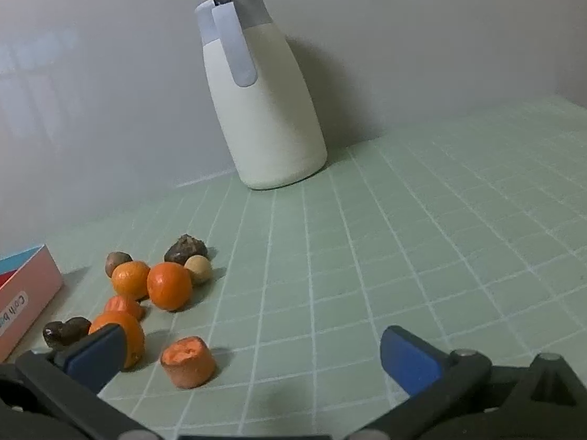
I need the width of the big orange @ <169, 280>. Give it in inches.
Probably around 1.4 inches.

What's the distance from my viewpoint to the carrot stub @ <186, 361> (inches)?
Its depth is about 8.5 inches.

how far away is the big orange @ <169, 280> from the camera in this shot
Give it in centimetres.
It's about 30.1 centimetres away.

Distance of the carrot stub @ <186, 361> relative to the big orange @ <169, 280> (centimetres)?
It comes to 9.7 centimetres.

